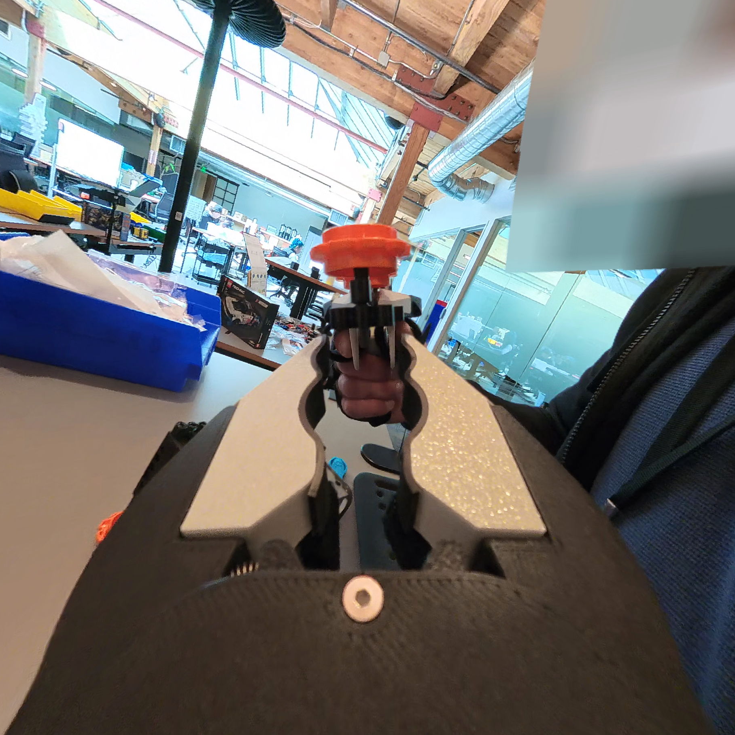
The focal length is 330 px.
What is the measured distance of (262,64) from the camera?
4.653 m

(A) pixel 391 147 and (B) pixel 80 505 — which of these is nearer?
(B) pixel 80 505

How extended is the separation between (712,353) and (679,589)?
0.163 m

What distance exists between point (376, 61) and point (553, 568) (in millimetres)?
4514

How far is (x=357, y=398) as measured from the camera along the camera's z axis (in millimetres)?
293

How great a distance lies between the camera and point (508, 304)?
390.5 cm

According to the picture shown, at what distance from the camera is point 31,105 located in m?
4.740

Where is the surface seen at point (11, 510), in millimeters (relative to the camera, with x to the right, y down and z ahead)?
(-253, 102, 229)

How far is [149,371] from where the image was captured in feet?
1.388

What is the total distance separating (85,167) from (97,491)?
250.76 inches

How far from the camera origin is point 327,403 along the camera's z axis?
608 millimetres

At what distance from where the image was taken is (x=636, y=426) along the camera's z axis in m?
0.269

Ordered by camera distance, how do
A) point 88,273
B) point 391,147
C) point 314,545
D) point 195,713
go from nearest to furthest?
point 195,713 < point 314,545 < point 88,273 < point 391,147

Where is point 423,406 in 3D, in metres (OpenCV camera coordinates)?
(0.016, 0.011, 0.093)

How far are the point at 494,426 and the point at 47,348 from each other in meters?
0.508

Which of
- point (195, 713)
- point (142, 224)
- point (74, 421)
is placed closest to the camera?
point (195, 713)

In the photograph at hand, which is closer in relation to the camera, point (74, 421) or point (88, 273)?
point (74, 421)

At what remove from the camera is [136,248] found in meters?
2.937

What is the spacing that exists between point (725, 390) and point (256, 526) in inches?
11.96

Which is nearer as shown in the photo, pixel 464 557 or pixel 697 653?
pixel 464 557

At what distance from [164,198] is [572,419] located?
6.087 meters

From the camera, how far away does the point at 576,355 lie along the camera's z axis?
3371 mm

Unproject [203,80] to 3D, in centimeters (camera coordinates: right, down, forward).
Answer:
(-59.0, -103.2, 119.1)
